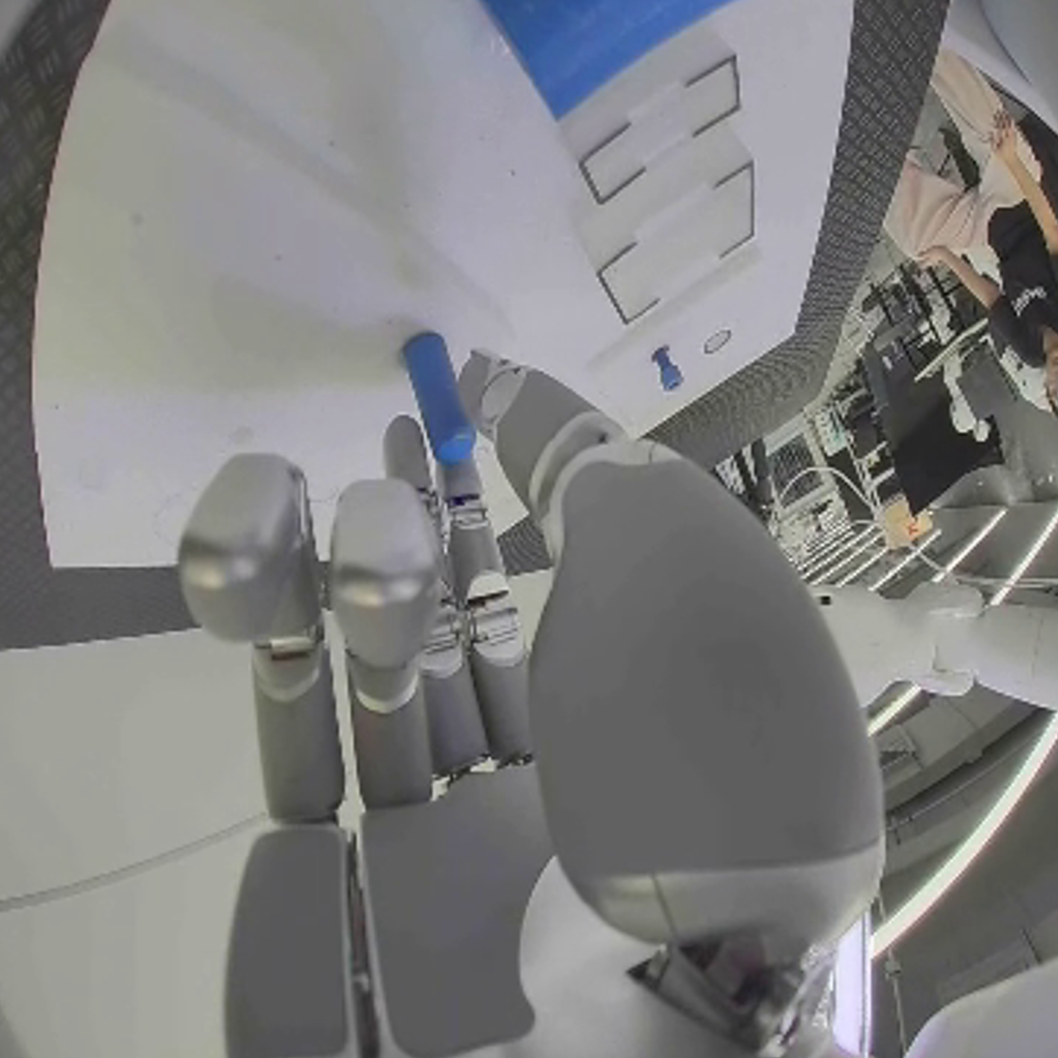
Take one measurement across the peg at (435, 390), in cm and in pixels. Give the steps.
Actual size ≈ 4.7 cm
Edge pixels: (417, 334), (460, 464)
Apparent size = sqrt((460 - 417)^2 + (464 - 334)^2) = 137 px
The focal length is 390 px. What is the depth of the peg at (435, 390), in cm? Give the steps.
Distance = focal length * actual size / apparent size = 390 * 4.7 / 137 = 13.4 cm
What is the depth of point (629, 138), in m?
0.096
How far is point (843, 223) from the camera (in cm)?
18.8
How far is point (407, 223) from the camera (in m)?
0.103
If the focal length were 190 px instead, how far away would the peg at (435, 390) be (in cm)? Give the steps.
Distance = focal length * actual size / apparent size = 190 * 4.7 / 137 = 6.5 cm
